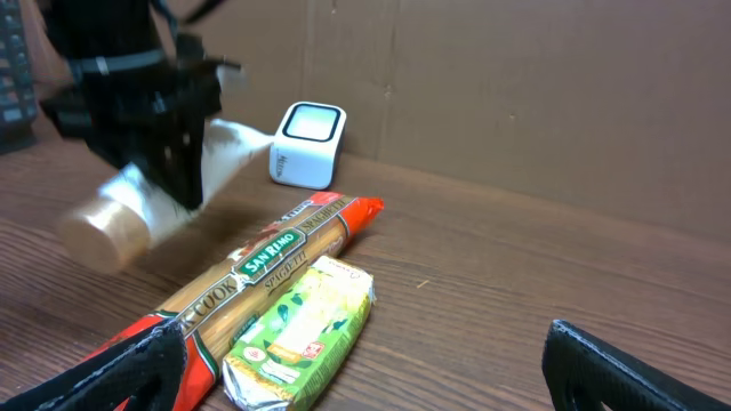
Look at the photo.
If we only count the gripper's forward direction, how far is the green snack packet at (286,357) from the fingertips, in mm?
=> 110 mm
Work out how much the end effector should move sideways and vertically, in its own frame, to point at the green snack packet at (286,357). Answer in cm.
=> Left: 5.2 cm, then down: 12.5 cm
